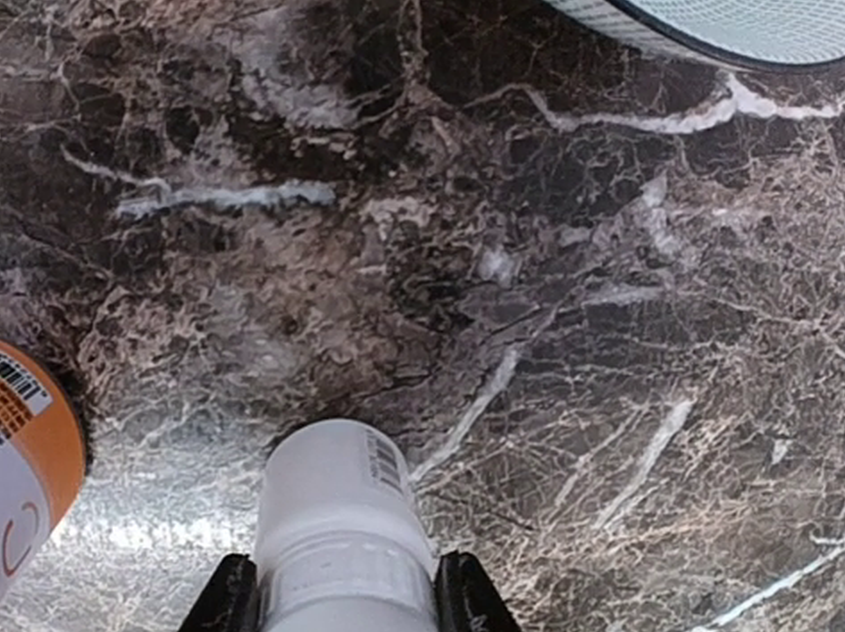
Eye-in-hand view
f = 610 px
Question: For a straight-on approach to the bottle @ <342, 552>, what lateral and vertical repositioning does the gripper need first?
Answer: 0.0 inches left; 0.5 inches up

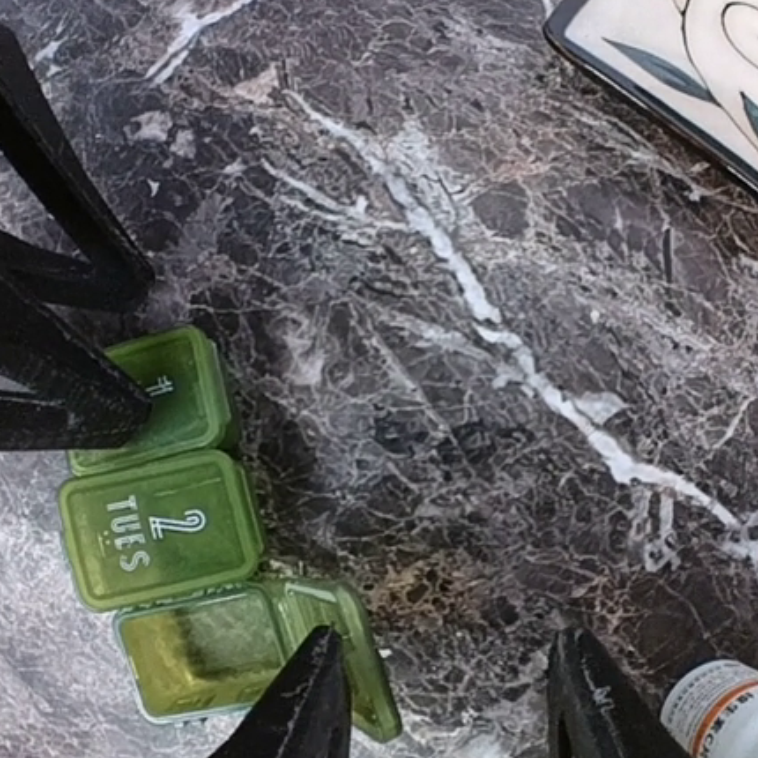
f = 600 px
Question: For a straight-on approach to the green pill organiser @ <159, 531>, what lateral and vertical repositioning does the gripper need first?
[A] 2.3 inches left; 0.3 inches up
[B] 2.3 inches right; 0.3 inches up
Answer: [A]

